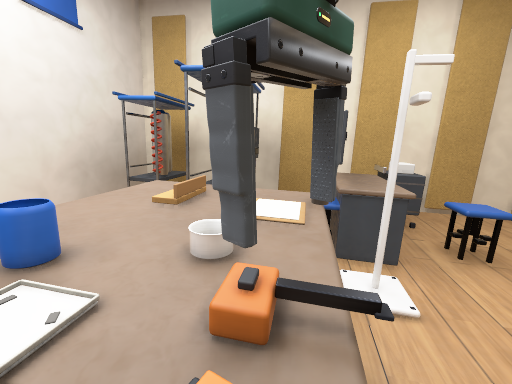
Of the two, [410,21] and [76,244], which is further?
[410,21]

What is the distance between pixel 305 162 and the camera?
13.741 feet

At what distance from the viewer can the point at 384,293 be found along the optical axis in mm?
1678

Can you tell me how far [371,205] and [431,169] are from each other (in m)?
2.51

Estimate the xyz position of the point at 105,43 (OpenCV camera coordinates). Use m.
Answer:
(-2.297, -2.266, 3.712)

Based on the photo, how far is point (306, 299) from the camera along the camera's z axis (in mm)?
333

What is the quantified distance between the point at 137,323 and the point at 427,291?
2.13 metres

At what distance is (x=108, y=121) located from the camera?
388.7 centimetres

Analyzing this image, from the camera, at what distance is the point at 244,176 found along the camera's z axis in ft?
0.46

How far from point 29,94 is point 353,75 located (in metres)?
4.32

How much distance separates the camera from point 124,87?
13.645 feet

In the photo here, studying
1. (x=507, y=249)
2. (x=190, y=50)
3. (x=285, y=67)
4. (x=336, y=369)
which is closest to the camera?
(x=285, y=67)

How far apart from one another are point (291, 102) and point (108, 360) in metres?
4.19

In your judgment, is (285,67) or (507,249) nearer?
(285,67)

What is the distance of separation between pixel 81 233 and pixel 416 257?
2.70m

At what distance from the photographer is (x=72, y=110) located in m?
3.29

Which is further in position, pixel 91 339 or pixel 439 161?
pixel 439 161

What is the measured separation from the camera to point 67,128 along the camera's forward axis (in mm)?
3238

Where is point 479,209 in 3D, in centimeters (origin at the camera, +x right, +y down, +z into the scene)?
(209.0, 16.4, 227.5)

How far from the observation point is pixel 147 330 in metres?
0.33

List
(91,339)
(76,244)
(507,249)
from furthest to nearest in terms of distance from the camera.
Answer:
(507,249), (76,244), (91,339)

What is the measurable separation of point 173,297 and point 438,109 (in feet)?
15.19

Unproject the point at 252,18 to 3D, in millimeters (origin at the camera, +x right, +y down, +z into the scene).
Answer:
(-2, -91, 127)
